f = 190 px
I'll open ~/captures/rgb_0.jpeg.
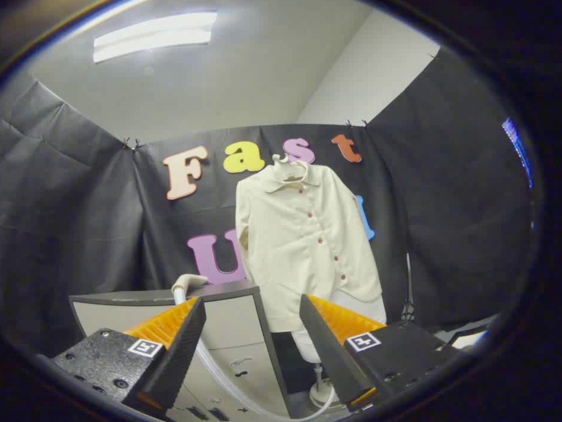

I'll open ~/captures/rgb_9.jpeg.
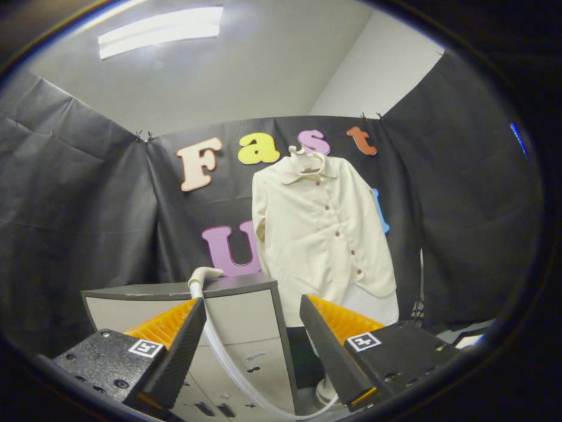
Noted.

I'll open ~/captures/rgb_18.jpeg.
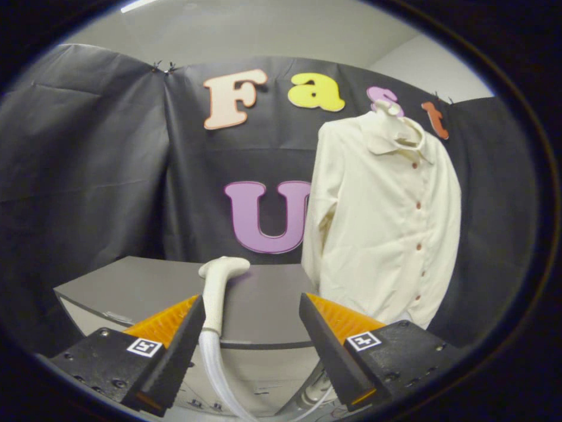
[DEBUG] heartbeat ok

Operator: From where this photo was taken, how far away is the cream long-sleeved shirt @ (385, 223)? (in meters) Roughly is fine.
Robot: about 0.36 meters
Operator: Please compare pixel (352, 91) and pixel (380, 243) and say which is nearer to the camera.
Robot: pixel (380, 243)
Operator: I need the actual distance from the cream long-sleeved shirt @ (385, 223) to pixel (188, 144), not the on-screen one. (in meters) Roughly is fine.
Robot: about 0.69 meters
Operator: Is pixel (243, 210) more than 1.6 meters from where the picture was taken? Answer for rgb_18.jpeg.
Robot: nope
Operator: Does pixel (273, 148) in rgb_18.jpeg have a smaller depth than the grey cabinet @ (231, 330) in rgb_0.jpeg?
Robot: nope
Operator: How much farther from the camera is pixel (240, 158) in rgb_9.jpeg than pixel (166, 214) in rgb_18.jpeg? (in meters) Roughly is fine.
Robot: 0.43 meters
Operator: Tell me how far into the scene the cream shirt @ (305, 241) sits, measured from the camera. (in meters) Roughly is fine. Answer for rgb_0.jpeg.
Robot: about 0.59 meters
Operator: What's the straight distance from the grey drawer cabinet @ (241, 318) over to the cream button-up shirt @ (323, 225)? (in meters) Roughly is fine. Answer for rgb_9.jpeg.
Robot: about 0.39 meters
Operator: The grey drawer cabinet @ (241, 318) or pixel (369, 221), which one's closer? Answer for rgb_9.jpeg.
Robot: the grey drawer cabinet @ (241, 318)
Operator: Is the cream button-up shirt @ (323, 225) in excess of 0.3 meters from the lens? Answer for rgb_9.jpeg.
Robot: yep
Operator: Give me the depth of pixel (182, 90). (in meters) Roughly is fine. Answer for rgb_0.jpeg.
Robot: about 1.63 meters
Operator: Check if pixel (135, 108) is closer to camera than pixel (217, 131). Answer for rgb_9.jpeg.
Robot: nope
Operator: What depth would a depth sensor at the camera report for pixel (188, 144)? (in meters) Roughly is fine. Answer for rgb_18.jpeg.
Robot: about 0.63 meters
